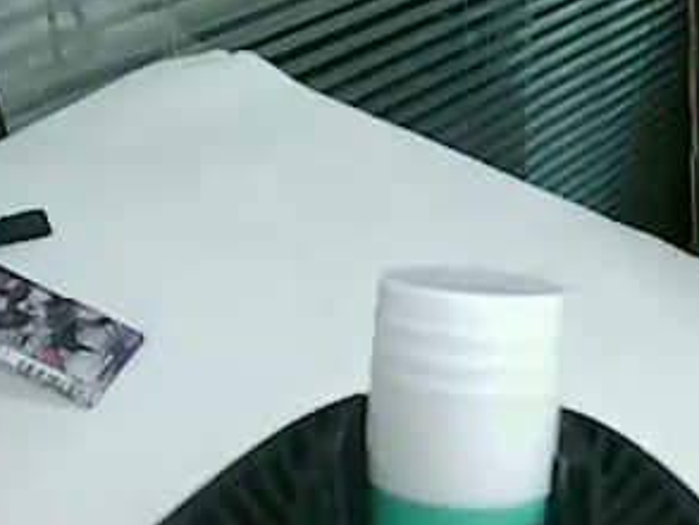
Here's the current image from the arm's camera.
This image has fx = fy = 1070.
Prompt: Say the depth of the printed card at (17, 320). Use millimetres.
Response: The camera is 526 millimetres from the printed card at (17, 320).

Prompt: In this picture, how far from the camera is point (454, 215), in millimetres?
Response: Depth: 631 millimetres.

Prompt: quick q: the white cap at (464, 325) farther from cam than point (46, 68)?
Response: No.

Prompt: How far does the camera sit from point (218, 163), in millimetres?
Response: It's 696 millimetres away.

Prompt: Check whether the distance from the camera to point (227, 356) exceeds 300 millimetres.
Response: Yes.

